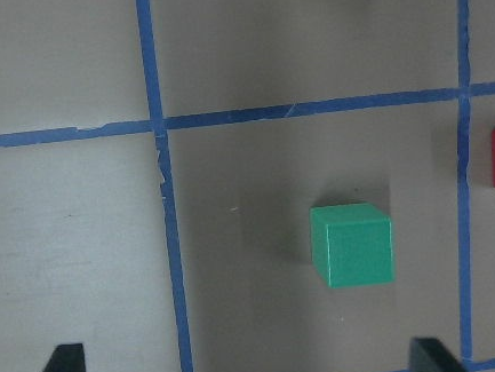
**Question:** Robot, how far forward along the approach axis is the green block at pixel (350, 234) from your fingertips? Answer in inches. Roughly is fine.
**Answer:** 9 in

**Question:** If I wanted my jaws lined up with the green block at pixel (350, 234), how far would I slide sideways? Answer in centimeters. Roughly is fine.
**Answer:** 9 cm right

